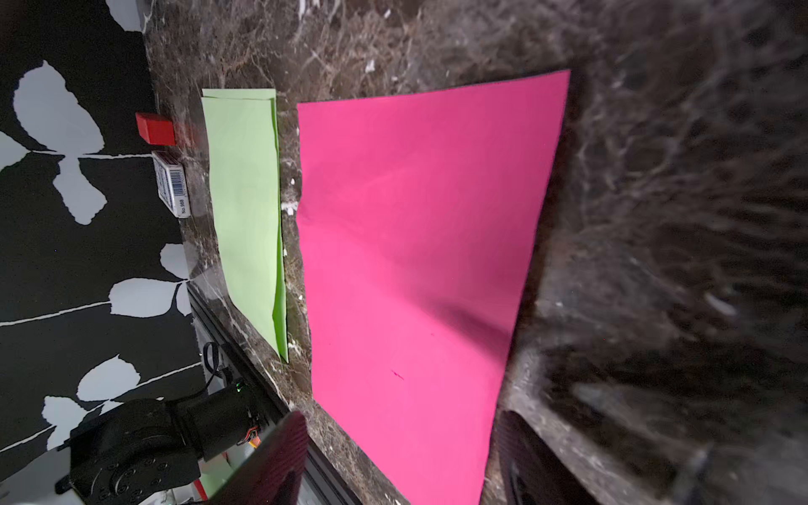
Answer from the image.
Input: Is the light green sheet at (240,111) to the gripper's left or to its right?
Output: left
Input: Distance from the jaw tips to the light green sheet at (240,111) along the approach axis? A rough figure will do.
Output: 18 centimeters
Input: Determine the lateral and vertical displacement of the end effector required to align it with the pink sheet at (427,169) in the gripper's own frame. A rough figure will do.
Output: right by 1 centimeter / up by 7 centimeters
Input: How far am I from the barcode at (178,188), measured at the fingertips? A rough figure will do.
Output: 43 centimeters
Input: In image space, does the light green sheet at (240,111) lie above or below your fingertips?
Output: above
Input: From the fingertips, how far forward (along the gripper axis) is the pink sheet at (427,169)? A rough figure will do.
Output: 5 centimeters
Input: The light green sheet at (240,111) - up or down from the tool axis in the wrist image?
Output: up
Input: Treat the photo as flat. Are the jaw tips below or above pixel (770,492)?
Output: above
